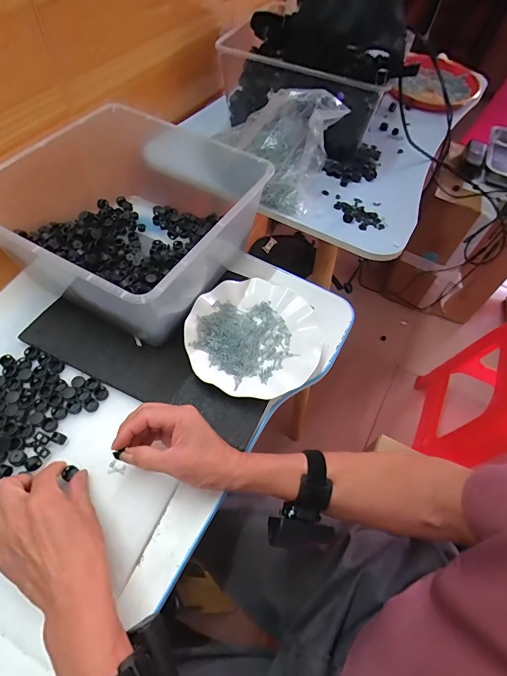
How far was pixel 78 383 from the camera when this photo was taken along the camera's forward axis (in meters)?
0.480

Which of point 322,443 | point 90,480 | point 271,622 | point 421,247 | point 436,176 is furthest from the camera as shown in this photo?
point 322,443

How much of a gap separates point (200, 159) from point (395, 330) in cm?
104.8

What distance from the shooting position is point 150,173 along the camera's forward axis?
0.662 meters

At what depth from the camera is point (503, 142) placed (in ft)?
3.872

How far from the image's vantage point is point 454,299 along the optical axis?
1.270 meters

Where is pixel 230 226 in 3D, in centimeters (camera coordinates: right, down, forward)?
(-3.9, -18.5, 62.0)

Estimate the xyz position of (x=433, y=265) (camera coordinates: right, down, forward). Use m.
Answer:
(0.585, -0.235, 1.215)

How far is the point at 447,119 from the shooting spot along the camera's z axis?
31.36 inches

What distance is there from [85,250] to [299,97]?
1.249 ft

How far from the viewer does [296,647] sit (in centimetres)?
44.3

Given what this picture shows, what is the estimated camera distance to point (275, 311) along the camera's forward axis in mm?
549

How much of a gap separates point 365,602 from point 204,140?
2.151 feet

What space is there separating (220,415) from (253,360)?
0.286 ft

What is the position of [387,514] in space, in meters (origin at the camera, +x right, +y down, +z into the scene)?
(0.141, 0.186, 0.393)

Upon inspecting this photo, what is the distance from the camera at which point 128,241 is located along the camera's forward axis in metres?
0.606

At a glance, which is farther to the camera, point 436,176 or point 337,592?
point 436,176

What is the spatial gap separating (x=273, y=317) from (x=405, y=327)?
1.013 m

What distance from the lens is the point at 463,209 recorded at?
1.071 meters

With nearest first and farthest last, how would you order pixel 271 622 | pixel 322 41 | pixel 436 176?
1. pixel 271 622
2. pixel 322 41
3. pixel 436 176

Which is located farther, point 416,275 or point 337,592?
point 416,275

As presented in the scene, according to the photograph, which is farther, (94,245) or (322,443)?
(322,443)

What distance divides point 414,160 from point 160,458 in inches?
27.44
